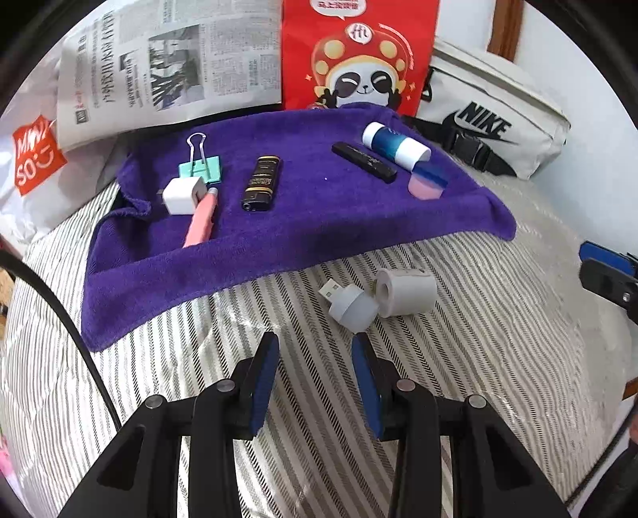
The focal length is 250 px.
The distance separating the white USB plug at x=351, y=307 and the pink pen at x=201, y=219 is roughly 12 cm.
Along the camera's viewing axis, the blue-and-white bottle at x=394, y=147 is 22 cm out.
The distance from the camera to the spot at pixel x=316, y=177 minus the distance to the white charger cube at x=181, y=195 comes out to 5 cm.
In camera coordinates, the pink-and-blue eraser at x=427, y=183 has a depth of 19 cm.
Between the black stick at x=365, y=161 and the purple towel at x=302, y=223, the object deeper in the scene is the black stick.
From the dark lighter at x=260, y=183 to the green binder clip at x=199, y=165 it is 7 cm.
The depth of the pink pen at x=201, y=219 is 16 cm.
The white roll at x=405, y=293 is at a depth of 13 cm.
